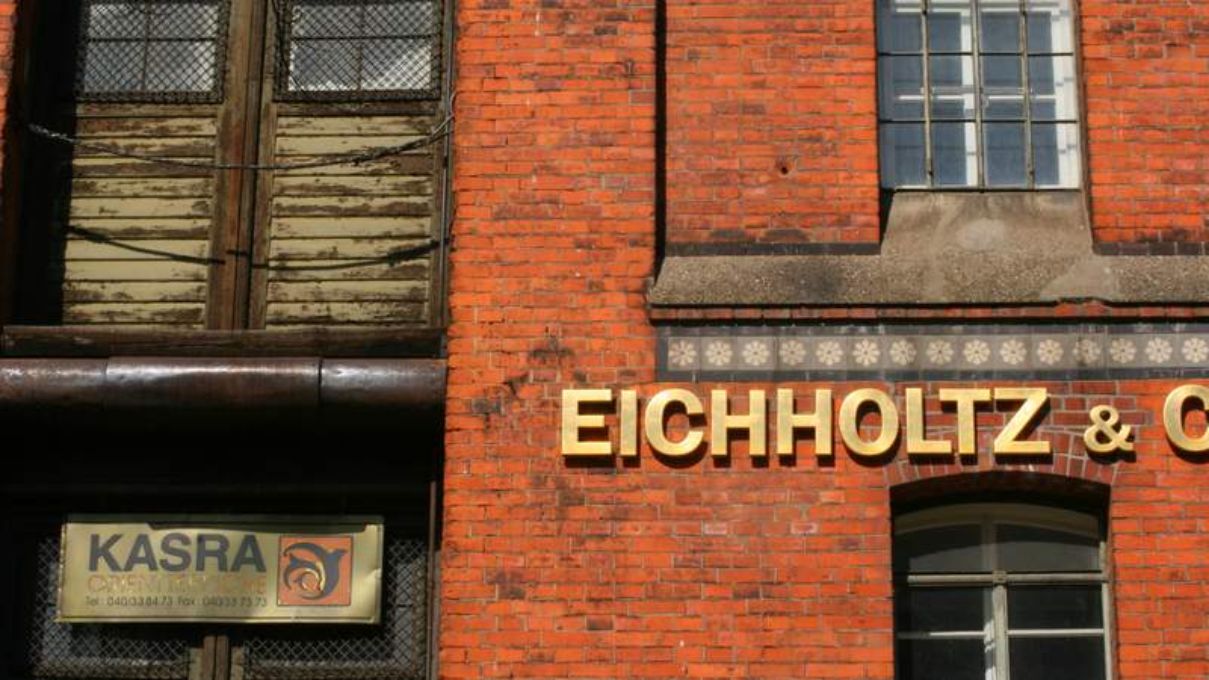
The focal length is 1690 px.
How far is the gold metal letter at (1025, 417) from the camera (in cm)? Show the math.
Edges: (1022, 387), (1022, 456)
Physical span ≈ 36.0 cm
Span in the image = 456 - 387 = 69 px
Depth = focal length · physical span / span in the image = 1690 · 36.0 / 69 = 881.7 cm
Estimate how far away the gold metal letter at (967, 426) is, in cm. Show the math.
Edges: (965, 388), (965, 456)
Physical span ≈ 35.6 cm
Span in the image = 456 - 388 = 68 px
Depth = focal length · physical span / span in the image = 1690 · 35.6 / 68 = 884.8 cm
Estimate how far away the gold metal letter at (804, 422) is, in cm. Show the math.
Edges: (790, 388), (790, 456)
Physical span ≈ 35.4 cm
Span in the image = 456 - 388 = 68 px
Depth = focal length · physical span / span in the image = 1690 · 35.4 / 68 = 879.8 cm
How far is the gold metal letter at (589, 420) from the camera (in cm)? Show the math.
Edges: (586, 388), (586, 457)
Physical span ≈ 35.9 cm
Span in the image = 457 - 388 = 69 px
Depth = focal length · physical span / span in the image = 1690 · 35.9 / 69 = 879.3 cm
